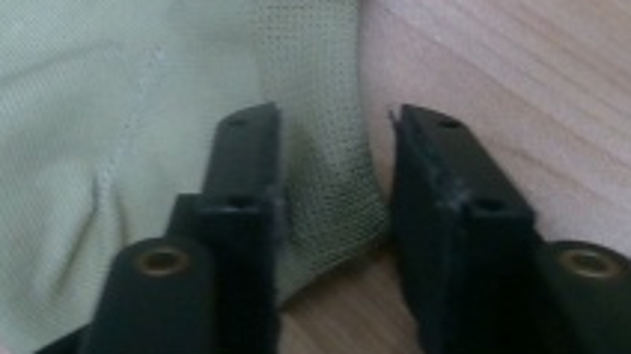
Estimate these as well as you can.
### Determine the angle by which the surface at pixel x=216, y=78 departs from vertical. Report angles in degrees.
77

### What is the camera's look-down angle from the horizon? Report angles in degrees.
78

